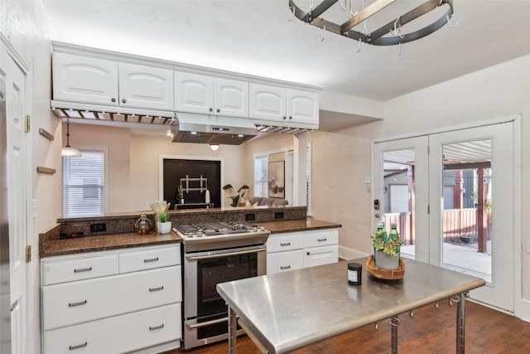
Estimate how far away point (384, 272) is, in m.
1.532
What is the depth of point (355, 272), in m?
1.503
